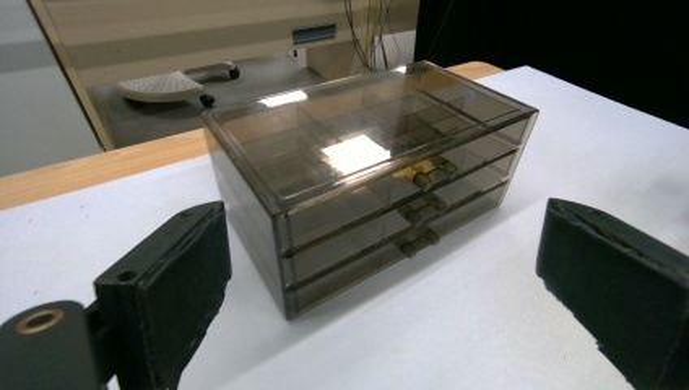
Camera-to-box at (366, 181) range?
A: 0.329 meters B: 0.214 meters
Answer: B: 0.214 meters
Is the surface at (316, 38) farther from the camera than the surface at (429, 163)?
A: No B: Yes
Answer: B: Yes
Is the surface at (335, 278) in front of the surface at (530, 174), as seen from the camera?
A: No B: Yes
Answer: B: Yes
